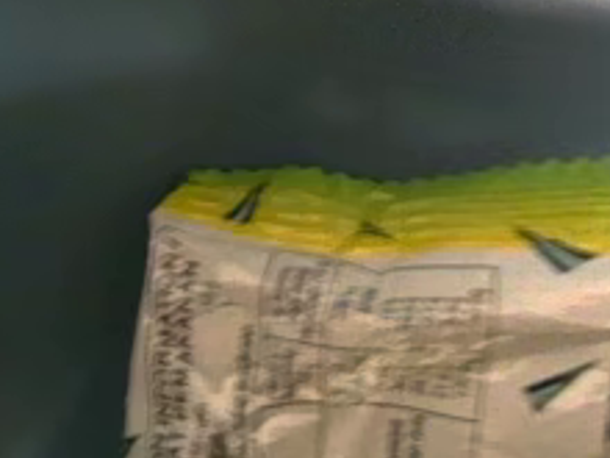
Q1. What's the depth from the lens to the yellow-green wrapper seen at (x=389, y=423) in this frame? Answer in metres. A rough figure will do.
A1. 0.09

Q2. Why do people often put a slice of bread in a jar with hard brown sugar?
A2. The sugar takes up moisture from the bread, which makes it soft again.

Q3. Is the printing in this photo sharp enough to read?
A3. No, the photo is too blurry for the printing to be read.

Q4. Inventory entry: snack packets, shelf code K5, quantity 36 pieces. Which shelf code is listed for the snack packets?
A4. The listed shelf code is K5.

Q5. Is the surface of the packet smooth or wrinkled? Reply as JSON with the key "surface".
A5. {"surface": "wrinkled"}

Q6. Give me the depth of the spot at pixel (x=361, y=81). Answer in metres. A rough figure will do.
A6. 0.10

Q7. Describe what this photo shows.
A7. A packet with a pale printed back and a green and yellow strip along its jagged top edge lies against a dark grey background. Its back carries blurry text and a boxed panel, and there are several dark, pointed triangular marks on it. The packet runs out of view at the right and bottom of the photo.

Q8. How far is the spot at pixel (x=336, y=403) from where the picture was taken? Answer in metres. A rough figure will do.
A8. 0.09

